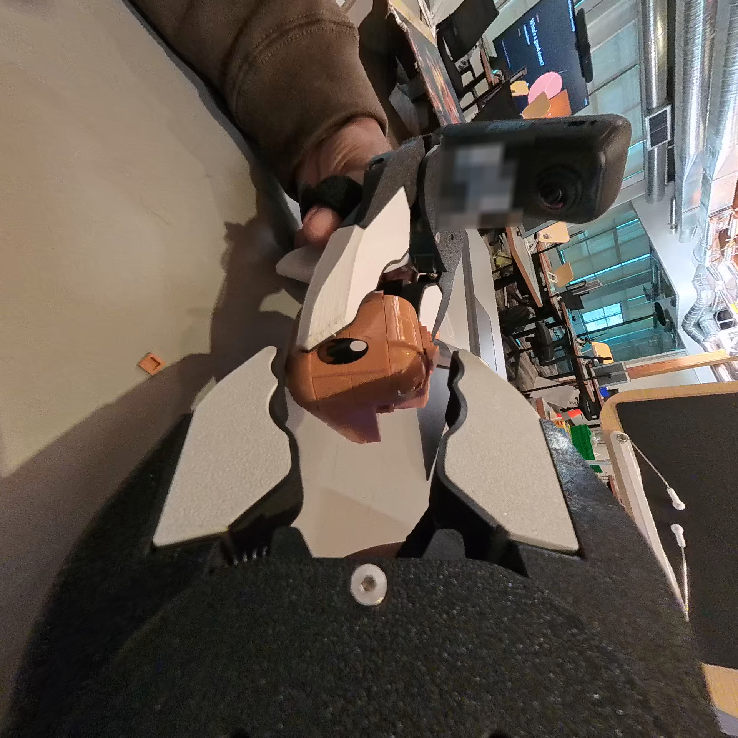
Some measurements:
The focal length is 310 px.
<question>Let me know how far beyond the surface at (398,496) the surface at (360,45) sits along the viewing direction. Reply in plain English.</question>
<answer>Roughly 19.3cm farther from the camera.</answer>
<question>Estimate the distance between the camera and the surface at (514,246). Reply in plain English.</question>
<answer>211.1cm.</answer>
<question>checking depth order, the surface at (528,251) or the surface at (580,28) nearer the camera? Reply in plain English.</question>
<answer>the surface at (528,251)</answer>
<question>camera to the surface at (326,78) distance pls
Reply in plain English.</question>
<answer>Around 19.3cm.</answer>
<question>Tell me the distance from the viewpoint to the surface at (371,499). Reply in plain English.</question>
<answer>Maybe 24.4cm.</answer>
<question>how far is the surface at (326,78) from the surface at (398,496) in real life
Reply in plain English.</question>
<answer>Approximately 30.7cm.</answer>
<question>The surface at (371,499) is how far from the surface at (528,251)? Reply in plain English.</question>
<answer>312.0cm</answer>
